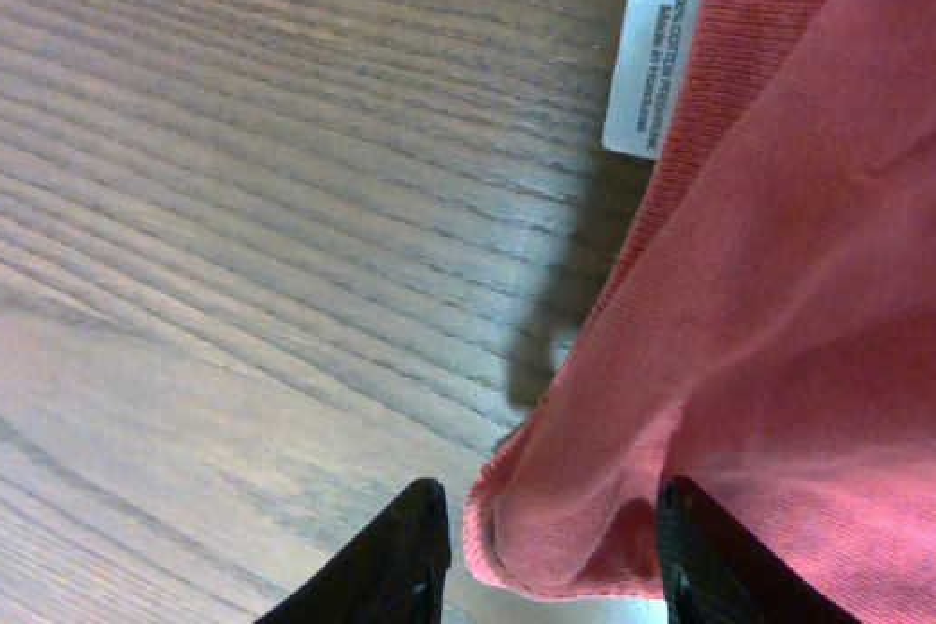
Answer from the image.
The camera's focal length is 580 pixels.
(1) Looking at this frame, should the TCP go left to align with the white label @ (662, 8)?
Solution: No.
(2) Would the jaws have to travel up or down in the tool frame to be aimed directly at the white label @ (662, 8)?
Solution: Up.
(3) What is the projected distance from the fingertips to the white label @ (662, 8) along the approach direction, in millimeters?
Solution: 23 millimeters.
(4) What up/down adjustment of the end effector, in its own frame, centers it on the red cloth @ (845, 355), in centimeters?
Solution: 2.6 centimeters up.
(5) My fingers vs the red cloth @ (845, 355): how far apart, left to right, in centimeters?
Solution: 4.6 centimeters to the right.
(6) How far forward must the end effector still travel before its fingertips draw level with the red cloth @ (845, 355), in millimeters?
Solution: 6 millimeters.
